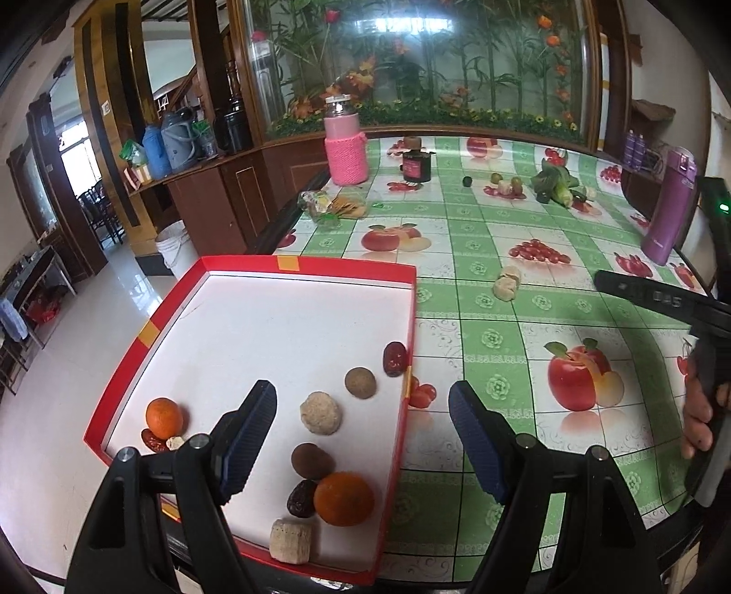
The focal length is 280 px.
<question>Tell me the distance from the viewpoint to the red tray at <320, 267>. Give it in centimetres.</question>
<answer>28.9 centimetres</answer>
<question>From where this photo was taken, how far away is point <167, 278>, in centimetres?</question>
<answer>179.3 centimetres</answer>
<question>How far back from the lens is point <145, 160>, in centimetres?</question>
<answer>115.3 centimetres</answer>
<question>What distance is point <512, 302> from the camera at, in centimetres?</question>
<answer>26.1 centimetres</answer>
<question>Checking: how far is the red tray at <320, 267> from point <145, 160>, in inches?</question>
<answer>69.9 inches</answer>
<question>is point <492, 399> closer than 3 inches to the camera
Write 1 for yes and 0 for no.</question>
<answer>0</answer>
